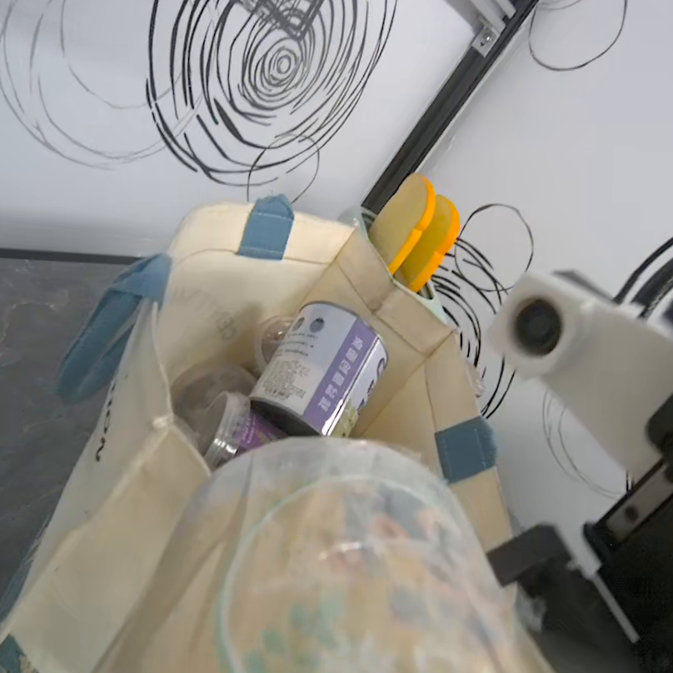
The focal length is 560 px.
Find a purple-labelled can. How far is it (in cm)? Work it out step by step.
Position in the image: (322, 370)
Edge pixels: (277, 350), (367, 401)
Size in pixels = √((367 − 277)² + (401 − 350)²) = 103 px
Real size ≈ 7.0 cm
Distance = focal length × real size ÷ size in pixels = 560 × 7.0 ÷ 103 = 38.1 cm
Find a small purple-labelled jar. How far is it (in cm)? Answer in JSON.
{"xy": [234, 431], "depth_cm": 35.0}
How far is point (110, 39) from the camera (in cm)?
49.6
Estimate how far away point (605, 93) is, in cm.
72.9
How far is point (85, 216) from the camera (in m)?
0.612
